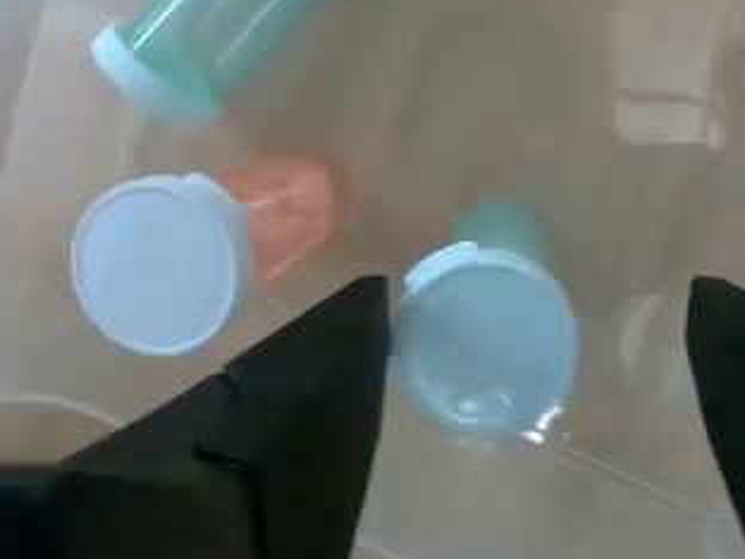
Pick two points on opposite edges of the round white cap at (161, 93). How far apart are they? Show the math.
Physical size ~ 2.7 cm
Opposite edges: (93, 41), (203, 125)
Size in the image = sqrt((203 - 93)**2 + (125 - 41)**2) = 138 px
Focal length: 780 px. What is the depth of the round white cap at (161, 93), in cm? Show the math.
Distance = focal length * physical size / size in the image = 780 * 2.7 / 138 = 15.3 cm
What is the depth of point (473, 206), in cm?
17.4
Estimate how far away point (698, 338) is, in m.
0.103
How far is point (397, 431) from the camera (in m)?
0.182
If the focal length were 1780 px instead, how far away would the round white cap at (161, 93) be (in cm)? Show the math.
Distance = focal length * physical size / size in the image = 1780 * 2.7 / 138 = 34.8 cm
